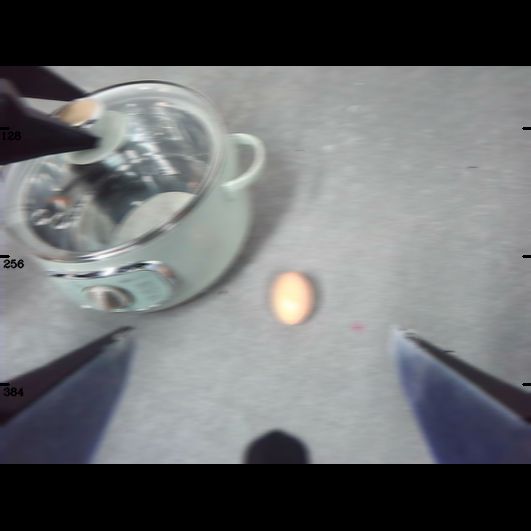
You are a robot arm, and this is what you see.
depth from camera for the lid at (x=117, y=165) roughly 452 mm
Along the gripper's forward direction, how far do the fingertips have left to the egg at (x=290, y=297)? roughly 231 mm
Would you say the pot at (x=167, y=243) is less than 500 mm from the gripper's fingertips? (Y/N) Y
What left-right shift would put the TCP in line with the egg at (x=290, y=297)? right by 20 mm
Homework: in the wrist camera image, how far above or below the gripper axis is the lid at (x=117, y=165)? up by 19 mm
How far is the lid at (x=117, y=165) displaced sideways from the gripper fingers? left by 185 mm
